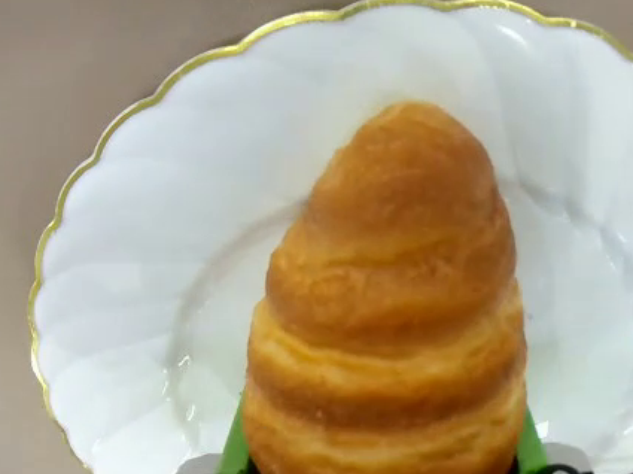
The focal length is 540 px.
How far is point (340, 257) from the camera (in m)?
0.091
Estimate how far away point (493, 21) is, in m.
0.093
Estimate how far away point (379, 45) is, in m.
0.096
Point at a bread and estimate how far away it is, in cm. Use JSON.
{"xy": [387, 345], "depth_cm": 9.2}
